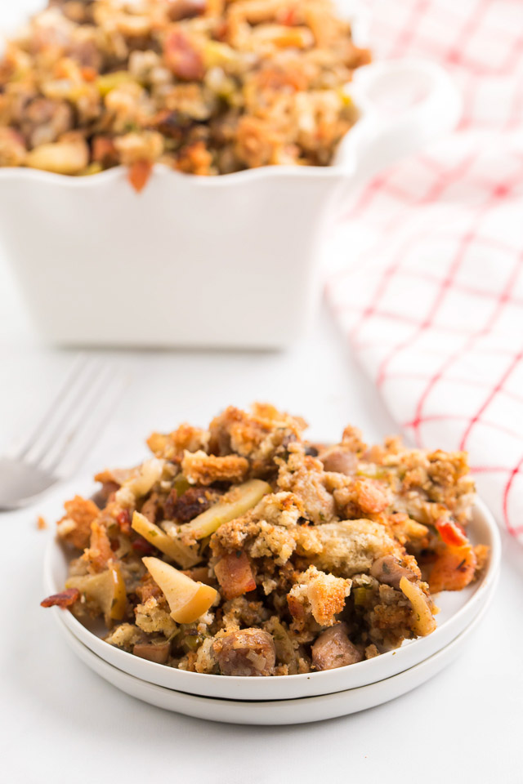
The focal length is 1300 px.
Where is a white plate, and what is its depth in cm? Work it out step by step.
Pixel: (309, 682)
Edge pixels: (87, 646), (469, 623)
Span in the image = sqrt((469 - 87)**2 + (646 - 623)**2) = 383 px
True span ~ 13.3 cm
Depth = focal length * true span / span in the image = 1300 * 13.3 / 383 = 45.1 cm
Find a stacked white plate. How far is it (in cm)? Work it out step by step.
Pixel: (290, 688)
Edge pixels: (87, 665), (470, 632)
Span in the image = sqrt((470 - 87)**2 + (665 - 632)**2) = 384 px
True span ~ 13.3 cm
Depth = focal length * true span / span in the image = 1300 * 13.3 / 384 = 45.0 cm
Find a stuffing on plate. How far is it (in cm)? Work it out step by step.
Pixel: (267, 547)
Edge pixels: (71, 563), (483, 547)
Span in the image = sqrt((483 - 71)**2 + (563 - 547)**2) = 412 px
True span ~ 15.2 cm
Depth = focal length * true span / span in the image = 1300 * 15.2 / 412 = 48.0 cm
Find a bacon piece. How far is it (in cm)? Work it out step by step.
Pixel: (183, 57)
Edge pixels: (169, 33), (197, 80)
Span in the image = sqrt((197 - 169)**2 + (80 - 33)**2) = 55 px
True span ~ 2.7 cm
Depth = focal length * true span / span in the image = 1300 * 2.7 / 55 = 63.8 cm
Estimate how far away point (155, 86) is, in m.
0.654
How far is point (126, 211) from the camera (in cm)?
64.1
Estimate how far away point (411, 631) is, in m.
0.450
